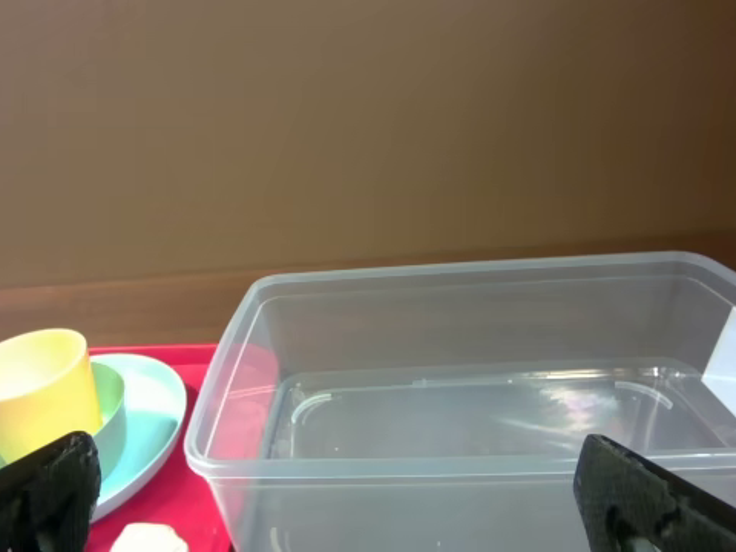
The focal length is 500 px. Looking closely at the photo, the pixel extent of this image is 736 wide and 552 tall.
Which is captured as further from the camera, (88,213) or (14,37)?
(88,213)

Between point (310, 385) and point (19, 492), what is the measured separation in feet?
1.06

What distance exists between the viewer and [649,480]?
0.252 feet

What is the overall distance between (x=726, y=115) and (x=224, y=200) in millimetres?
568

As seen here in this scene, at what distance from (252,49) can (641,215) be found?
487mm

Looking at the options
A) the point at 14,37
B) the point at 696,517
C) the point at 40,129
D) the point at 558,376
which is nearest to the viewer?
the point at 696,517

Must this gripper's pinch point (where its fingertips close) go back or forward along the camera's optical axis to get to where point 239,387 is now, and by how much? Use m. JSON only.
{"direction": "forward", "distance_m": 0.193}

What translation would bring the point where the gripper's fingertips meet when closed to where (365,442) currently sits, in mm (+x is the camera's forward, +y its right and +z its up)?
(248, 4, -80)

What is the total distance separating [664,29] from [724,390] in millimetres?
386

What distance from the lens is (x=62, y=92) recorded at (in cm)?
52.2

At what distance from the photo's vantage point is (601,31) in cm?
52.1

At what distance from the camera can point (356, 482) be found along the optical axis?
0.650 ft

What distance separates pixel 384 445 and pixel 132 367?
0.723 feet

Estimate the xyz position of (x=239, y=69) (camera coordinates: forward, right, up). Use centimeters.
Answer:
(52.1, -13.7, 22.0)

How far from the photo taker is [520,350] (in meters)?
0.38

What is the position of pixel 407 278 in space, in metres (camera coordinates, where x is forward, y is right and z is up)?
(0.347, 0.027, -0.002)

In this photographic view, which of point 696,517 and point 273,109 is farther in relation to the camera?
point 273,109

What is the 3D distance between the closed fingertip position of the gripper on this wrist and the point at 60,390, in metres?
0.25

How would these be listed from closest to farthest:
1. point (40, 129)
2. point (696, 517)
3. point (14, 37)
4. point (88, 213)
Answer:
point (696, 517) < point (14, 37) < point (40, 129) < point (88, 213)

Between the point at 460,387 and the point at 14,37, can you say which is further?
the point at 14,37

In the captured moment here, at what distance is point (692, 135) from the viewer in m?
0.57

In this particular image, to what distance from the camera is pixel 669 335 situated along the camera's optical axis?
0.36 meters

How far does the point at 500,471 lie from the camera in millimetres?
195

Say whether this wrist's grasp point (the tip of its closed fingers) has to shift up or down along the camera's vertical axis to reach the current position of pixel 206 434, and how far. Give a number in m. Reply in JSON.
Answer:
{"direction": "down", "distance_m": 0.039}

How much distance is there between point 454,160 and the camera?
0.57 metres

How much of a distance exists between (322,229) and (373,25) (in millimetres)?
230

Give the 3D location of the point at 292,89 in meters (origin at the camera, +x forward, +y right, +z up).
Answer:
(0.533, -0.082, 0.202)
